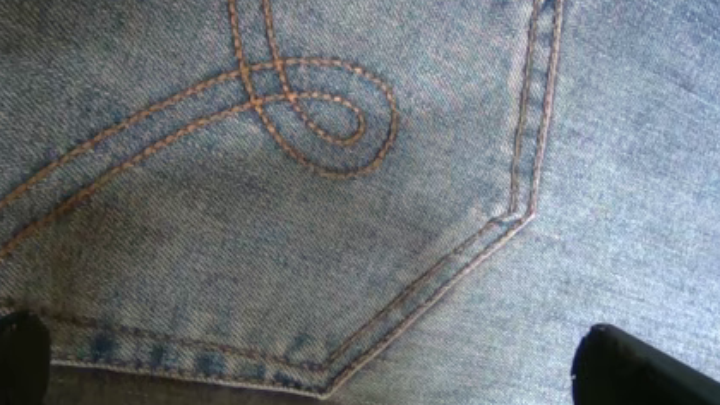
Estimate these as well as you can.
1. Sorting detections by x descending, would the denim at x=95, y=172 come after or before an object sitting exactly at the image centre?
After
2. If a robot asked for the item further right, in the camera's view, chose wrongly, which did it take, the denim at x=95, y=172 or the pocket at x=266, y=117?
The denim
